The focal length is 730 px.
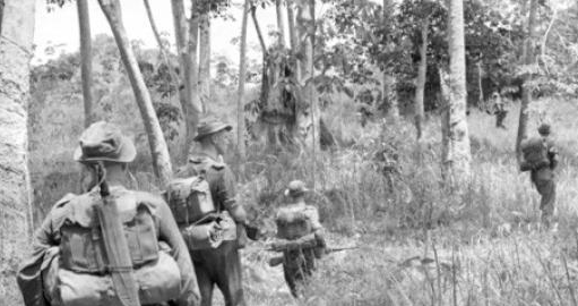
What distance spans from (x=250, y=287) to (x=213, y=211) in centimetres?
223

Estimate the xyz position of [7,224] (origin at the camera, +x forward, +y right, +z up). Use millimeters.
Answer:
(7059, -2685, -687)

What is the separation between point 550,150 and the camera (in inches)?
354

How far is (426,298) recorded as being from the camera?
4526 mm

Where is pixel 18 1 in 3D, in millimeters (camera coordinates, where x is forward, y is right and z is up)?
(7415, -2699, 1509)

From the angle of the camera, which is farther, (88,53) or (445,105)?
(88,53)

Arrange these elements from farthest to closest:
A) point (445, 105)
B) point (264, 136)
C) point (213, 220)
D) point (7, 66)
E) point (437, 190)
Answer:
1. point (264, 136)
2. point (445, 105)
3. point (437, 190)
4. point (7, 66)
5. point (213, 220)

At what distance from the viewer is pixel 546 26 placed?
62.5ft

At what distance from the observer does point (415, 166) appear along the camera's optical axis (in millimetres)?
10839

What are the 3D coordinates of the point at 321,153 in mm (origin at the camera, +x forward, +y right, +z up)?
(12644, 574, -10)

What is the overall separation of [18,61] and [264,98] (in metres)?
8.65

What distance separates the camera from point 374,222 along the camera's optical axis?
9.69m

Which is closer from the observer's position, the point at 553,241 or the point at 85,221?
the point at 85,221

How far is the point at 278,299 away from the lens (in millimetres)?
6856

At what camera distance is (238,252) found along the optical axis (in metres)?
5.65

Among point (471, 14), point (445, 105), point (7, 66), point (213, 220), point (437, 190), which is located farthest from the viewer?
point (471, 14)

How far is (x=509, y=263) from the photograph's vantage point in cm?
521

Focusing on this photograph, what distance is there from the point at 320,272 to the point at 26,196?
2.99 m

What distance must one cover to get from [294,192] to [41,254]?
3.51 m

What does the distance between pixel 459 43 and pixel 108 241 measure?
8645 mm

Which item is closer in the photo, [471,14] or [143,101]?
[143,101]

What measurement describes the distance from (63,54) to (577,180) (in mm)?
24772

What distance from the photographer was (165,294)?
305 cm
